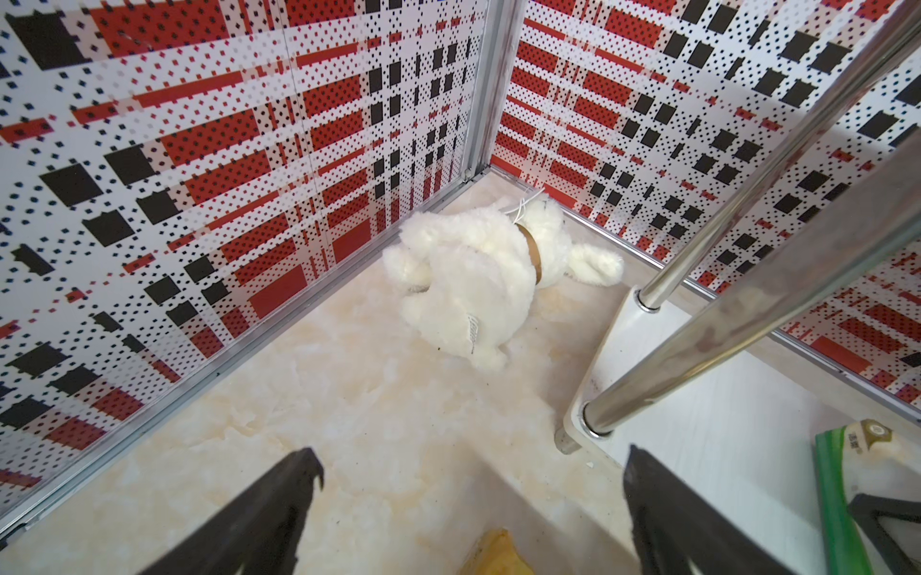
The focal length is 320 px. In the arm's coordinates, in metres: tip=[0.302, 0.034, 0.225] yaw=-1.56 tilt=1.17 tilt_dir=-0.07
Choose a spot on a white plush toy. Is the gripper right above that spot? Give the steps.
White plush toy: at (471, 262)
Spot straight below the gripper: (413, 532)
Gap right in the image ≈ 0.026 m
Gap up in the image ≈ 0.176 m
Image right, in the arm's axes = (cos(yaw), sin(yaw)) = (cos(-1.56), sin(-1.56)) = (0.011, -1.000)
Image up, in the arm's axes = (-sin(yaw), cos(yaw)) = (1.000, 0.011)
Move = gap right × image right + gap up × image up = 0.026 × (0.011, -1.000) + 0.176 × (1.000, 0.011) = (0.176, -0.024) m
Goal = tip + move = (0.302, 0.034) + (0.176, -0.024) = (0.478, 0.010) m
Distance to move = √(0.176² + (-0.024)²) = 0.178 m
Lined up (within 0.02 m)? 0.178 ≥ 0.02, so no
